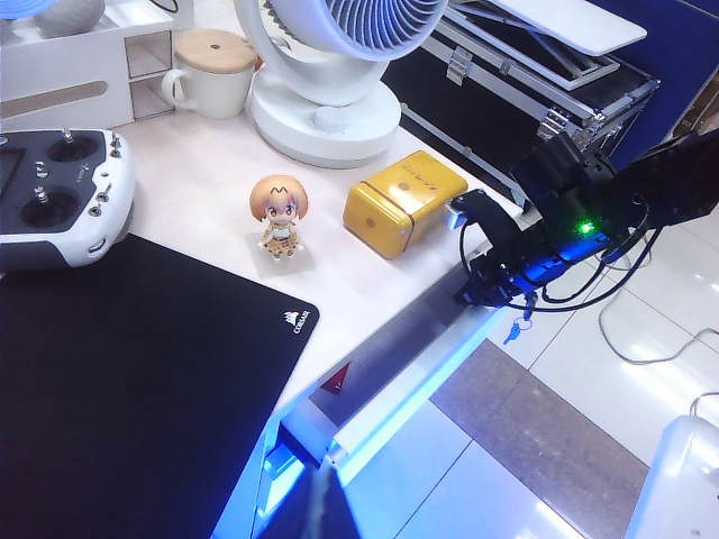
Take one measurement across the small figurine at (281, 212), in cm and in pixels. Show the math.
Actual span ≈ 8.4 cm
Opposite edges: (272, 175), (292, 255)
Span in pixels = sqrt((292 - 272)^2 + (255 - 175)^2) = 82 px
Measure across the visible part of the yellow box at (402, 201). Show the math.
Actual span ≈ 8.7 cm
Opposite edges: (374, 176), (430, 226)
Span in pixels = sqrt((430 - 374)^2 + (226 - 176)^2) = 75 px
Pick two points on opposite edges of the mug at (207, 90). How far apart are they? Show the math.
Actual span ≈ 10.8 cm
Opposite edges: (161, 87), (248, 93)
Span in pixels = sqrt((248 - 161)^2 + (93 - 87)^2) = 87 px
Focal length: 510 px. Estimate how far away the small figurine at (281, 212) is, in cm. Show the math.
Distance from the camera = focal length * actual span / span in pixels = 510 * 8.4 / 82 = 52.2 cm
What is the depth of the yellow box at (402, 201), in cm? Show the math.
Distance from the camera = focal length * actual span / span in pixels = 510 * 8.7 / 75 = 59.2 cm
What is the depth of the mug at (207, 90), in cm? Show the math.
Distance from the camera = focal length * actual span / span in pixels = 510 * 10.8 / 87 = 63.3 cm
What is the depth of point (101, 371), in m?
0.419
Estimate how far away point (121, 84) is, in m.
0.601
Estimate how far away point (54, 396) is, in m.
0.397
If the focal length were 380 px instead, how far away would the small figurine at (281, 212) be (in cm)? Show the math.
Distance from the camera = focal length * actual span / span in pixels = 380 * 8.4 / 82 = 38.9 cm
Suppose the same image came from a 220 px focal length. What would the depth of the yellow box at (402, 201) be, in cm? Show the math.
Distance from the camera = focal length * actual span / span in pixels = 220 * 8.7 / 75 = 25.5 cm
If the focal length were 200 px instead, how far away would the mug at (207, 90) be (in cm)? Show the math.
Distance from the camera = focal length * actual span / span in pixels = 200 * 10.8 / 87 = 24.8 cm
